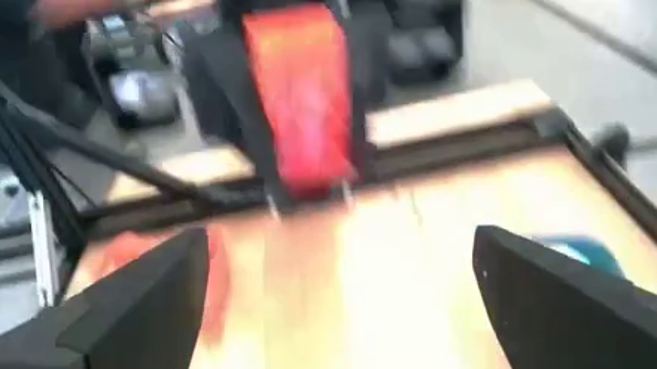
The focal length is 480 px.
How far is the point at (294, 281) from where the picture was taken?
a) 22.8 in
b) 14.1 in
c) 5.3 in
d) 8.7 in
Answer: a) 22.8 in
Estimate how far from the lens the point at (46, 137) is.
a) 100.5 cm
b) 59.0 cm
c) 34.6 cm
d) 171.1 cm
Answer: b) 59.0 cm
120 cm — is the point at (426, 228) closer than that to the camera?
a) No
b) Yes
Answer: b) Yes
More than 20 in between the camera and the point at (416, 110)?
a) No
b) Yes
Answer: b) Yes
